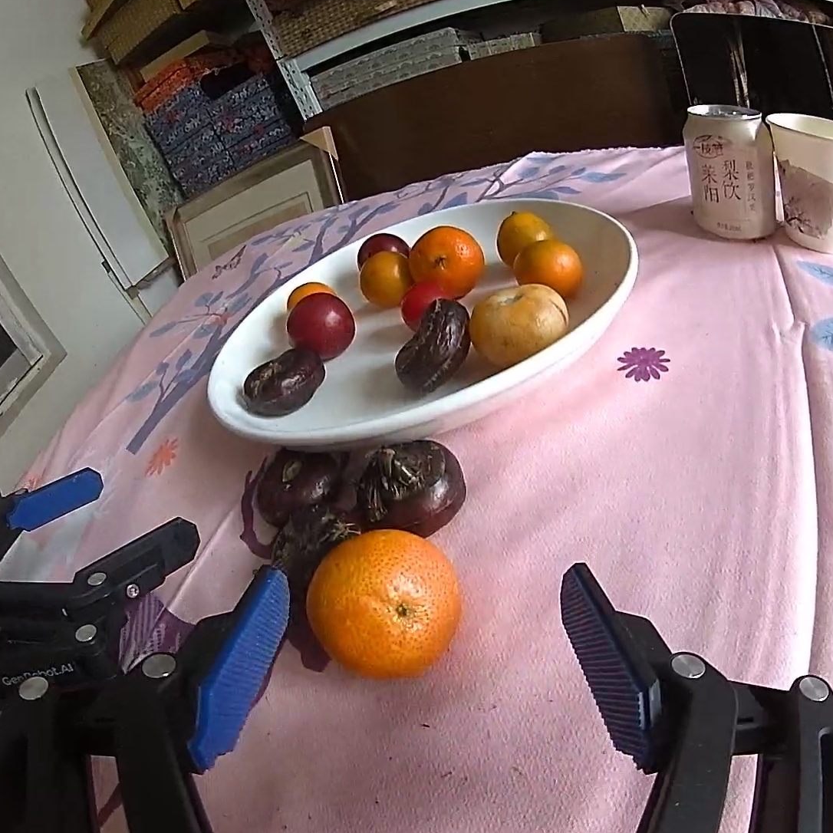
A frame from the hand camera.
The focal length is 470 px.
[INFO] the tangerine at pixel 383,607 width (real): 4cm.
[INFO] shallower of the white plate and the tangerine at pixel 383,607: The tangerine.
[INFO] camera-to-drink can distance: 20cm.
